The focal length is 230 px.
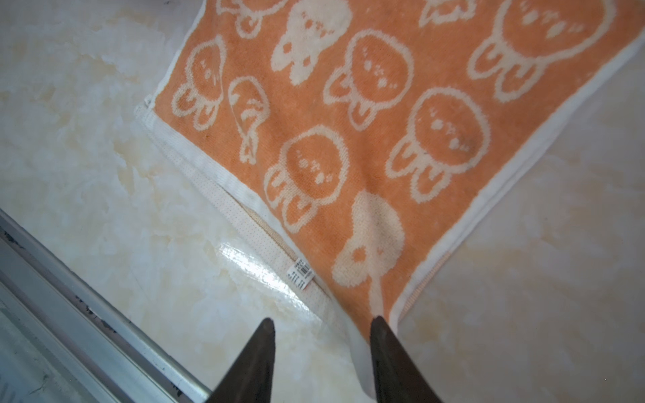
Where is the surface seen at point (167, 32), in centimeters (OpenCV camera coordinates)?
(-13.4, -13.8, 19.7)

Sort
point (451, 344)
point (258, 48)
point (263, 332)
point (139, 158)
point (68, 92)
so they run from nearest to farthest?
point (263, 332) < point (451, 344) < point (258, 48) < point (139, 158) < point (68, 92)

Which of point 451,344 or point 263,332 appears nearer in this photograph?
point 263,332

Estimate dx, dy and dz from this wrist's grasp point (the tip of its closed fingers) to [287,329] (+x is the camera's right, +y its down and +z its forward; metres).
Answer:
(-0.021, 0.030, 0.057)

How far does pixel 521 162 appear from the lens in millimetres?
131

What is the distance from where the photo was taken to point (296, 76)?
0.494 feet

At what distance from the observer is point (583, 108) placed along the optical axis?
12.7 centimetres

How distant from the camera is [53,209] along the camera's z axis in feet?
0.68

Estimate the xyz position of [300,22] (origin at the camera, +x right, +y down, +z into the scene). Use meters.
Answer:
(-0.014, -0.115, 0.155)

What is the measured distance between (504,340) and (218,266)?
184mm

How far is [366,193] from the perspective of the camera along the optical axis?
135 millimetres

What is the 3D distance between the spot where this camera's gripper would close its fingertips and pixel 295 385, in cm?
8.2

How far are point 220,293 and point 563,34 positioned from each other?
25.9 centimetres

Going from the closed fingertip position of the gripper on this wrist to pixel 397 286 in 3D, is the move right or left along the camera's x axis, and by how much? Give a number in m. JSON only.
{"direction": "right", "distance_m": 0.047}

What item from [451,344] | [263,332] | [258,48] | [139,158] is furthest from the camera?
[139,158]

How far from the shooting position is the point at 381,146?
140 millimetres

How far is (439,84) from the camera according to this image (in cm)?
13.6

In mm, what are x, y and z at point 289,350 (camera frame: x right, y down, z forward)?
(-21, 92, 149)

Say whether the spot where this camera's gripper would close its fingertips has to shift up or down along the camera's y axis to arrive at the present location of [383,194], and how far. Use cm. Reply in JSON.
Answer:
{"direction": "up", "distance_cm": 5.4}

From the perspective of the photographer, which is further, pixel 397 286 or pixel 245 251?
pixel 245 251

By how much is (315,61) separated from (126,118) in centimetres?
17.6

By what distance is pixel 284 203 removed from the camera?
0.438 ft

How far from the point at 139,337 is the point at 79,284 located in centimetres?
7.5

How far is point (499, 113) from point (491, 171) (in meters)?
0.03

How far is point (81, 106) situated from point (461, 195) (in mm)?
326

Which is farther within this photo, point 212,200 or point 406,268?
point 212,200

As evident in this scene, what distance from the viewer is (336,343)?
0.14m
